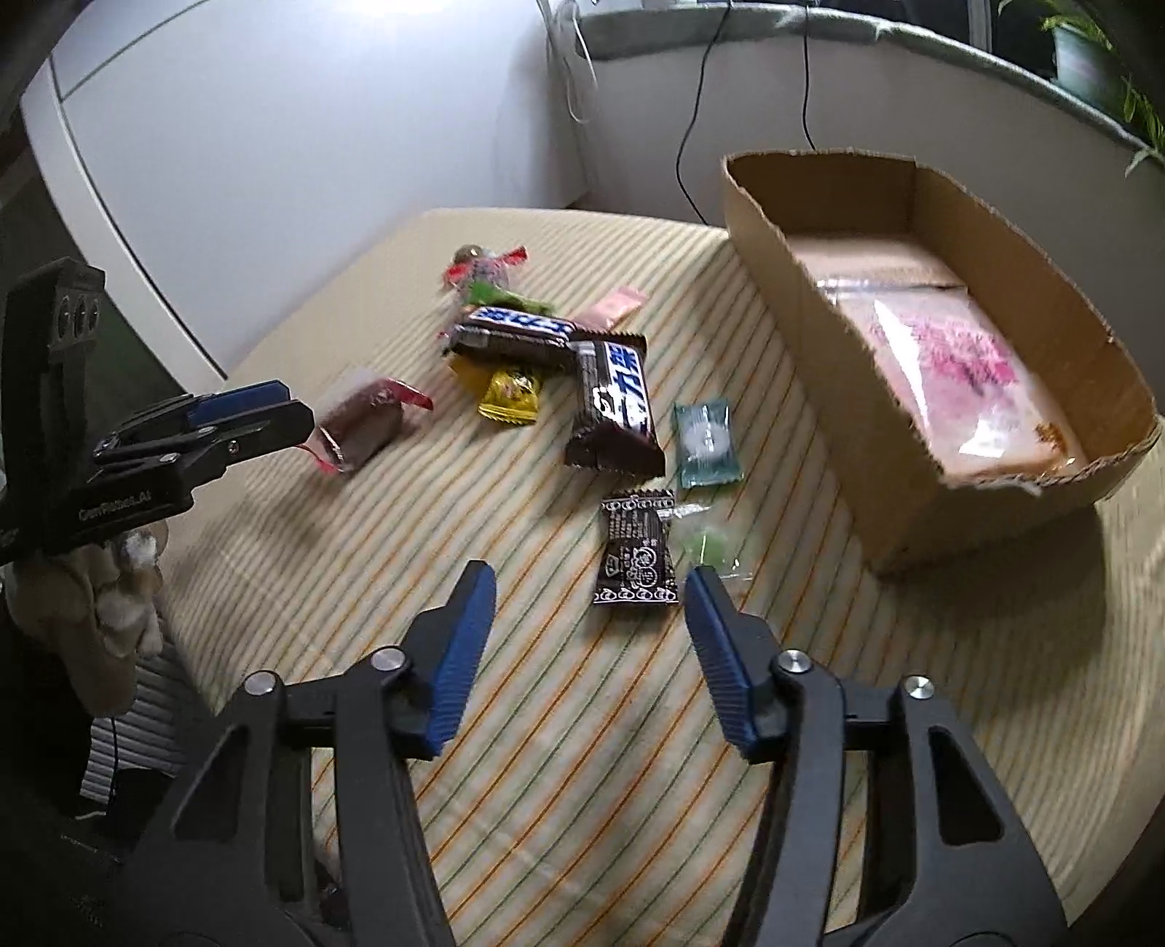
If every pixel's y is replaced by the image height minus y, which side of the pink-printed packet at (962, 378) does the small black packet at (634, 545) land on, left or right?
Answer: Left.
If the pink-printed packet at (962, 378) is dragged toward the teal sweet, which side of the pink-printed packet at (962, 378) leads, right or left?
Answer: Left.
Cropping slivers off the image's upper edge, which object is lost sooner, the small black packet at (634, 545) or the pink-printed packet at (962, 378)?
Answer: The pink-printed packet.
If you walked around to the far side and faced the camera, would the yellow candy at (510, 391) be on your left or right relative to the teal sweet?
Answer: Right.
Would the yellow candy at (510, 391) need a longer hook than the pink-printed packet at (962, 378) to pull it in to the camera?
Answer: Yes.
